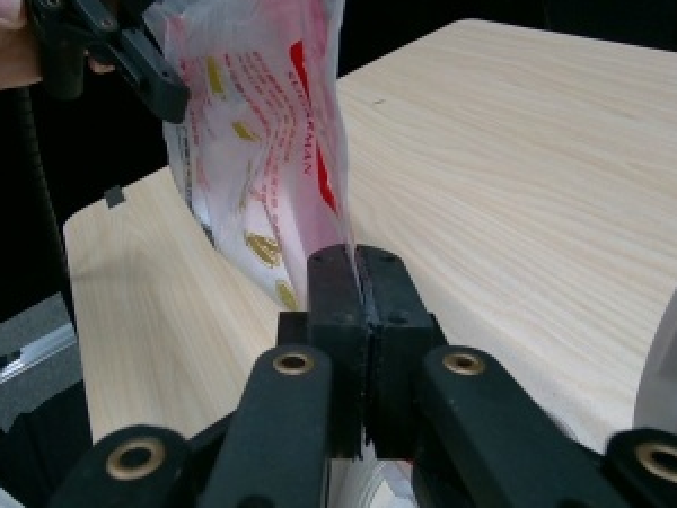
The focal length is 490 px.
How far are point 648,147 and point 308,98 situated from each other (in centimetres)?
37.1

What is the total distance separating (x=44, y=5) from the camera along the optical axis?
0.198 m

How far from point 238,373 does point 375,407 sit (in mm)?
253

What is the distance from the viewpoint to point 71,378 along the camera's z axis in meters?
1.203

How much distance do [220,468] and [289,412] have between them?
0.012 m

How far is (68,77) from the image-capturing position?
279 millimetres

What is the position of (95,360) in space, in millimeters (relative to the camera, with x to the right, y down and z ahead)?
(-186, 81, 363)

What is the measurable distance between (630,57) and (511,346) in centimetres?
36.4

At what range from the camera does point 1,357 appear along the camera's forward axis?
1286mm

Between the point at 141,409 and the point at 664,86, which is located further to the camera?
the point at 664,86

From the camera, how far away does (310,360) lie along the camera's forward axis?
7.3cm

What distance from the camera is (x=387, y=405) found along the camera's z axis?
82mm

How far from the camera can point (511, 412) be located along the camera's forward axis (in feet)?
0.210

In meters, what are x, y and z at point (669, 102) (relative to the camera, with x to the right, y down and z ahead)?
(0.271, -0.125, 0.419)

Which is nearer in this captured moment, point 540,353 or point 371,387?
point 371,387

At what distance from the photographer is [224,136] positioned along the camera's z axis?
17.7 centimetres

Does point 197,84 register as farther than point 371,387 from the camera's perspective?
Yes

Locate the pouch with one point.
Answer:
[267,154]
